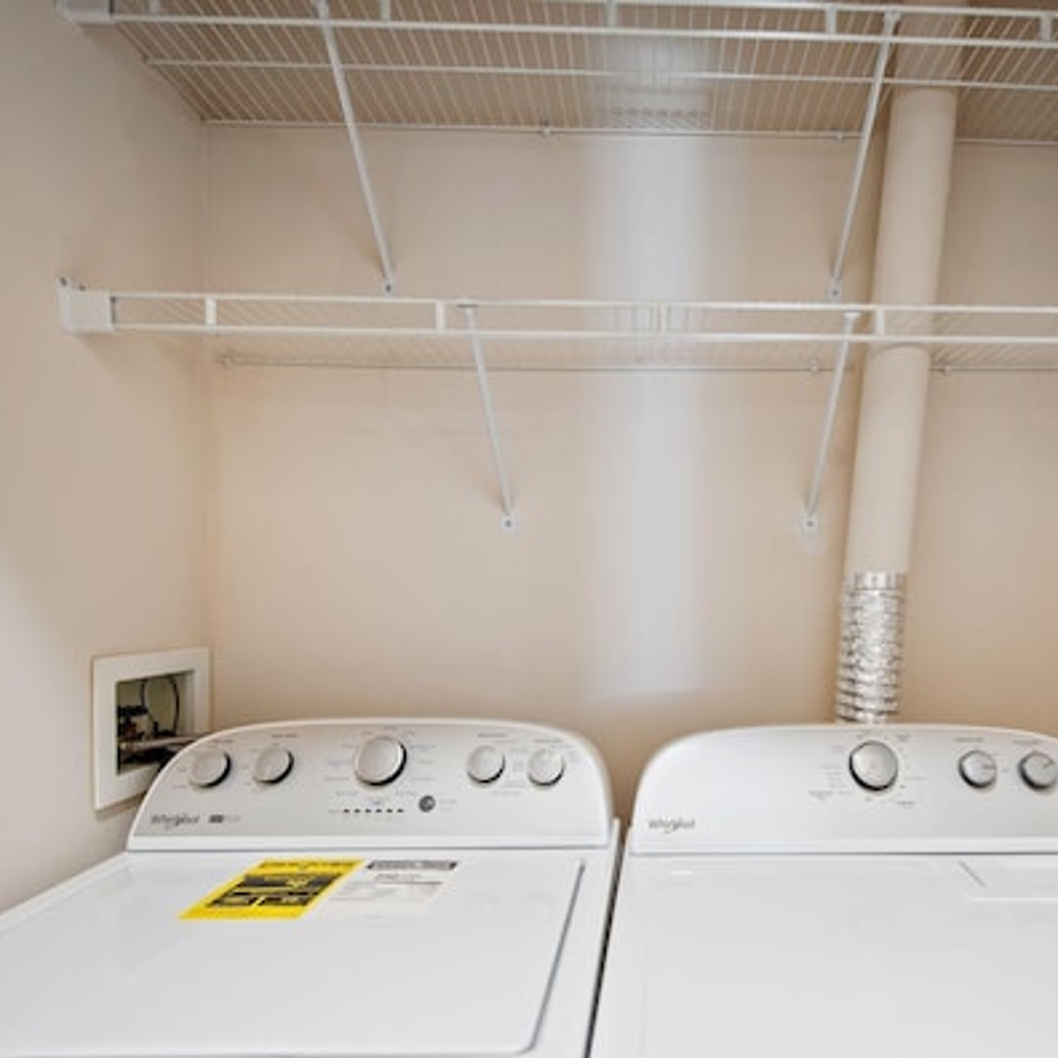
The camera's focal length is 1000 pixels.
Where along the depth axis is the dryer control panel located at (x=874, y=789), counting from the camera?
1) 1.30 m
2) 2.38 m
1
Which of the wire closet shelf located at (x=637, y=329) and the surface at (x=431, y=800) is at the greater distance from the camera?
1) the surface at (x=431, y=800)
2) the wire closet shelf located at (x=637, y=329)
2
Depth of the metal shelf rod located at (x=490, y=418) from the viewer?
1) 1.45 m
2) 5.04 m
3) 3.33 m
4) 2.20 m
1
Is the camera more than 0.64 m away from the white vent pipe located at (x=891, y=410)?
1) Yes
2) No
1
